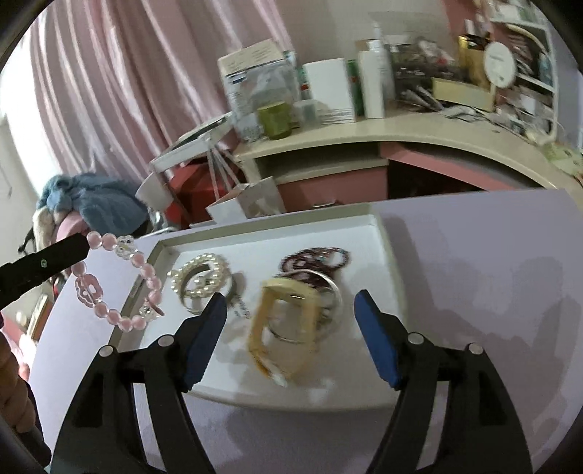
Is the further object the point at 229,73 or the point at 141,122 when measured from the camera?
the point at 141,122

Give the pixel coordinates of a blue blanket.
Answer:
(95,204)

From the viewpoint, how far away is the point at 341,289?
19.4 centimetres

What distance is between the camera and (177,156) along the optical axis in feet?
1.74

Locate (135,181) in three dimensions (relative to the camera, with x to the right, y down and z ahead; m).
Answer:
(-0.867, -0.309, 1.001)

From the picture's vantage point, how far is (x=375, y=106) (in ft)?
1.70

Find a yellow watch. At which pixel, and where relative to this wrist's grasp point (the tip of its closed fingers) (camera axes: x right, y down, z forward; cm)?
(282, 321), offset (-0.8, 3.7, 5.7)

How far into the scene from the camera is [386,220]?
0.24 meters

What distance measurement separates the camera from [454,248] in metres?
0.18

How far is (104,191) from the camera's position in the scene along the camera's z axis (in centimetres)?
81.9

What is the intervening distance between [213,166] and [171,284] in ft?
1.26

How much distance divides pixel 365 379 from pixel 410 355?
0.09 m

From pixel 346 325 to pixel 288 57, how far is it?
729 mm

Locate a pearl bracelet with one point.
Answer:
(199,275)

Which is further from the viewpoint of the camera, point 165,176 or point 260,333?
point 165,176

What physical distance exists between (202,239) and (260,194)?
32.8cm

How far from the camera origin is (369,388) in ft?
0.42

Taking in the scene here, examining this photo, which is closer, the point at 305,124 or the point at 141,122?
the point at 305,124

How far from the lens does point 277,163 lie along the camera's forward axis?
0.63 metres

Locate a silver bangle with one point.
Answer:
(328, 292)

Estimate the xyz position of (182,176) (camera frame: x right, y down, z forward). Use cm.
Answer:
(-37.0, -20.6, 68.3)

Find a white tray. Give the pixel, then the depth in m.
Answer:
[383, 255], 0.202 m
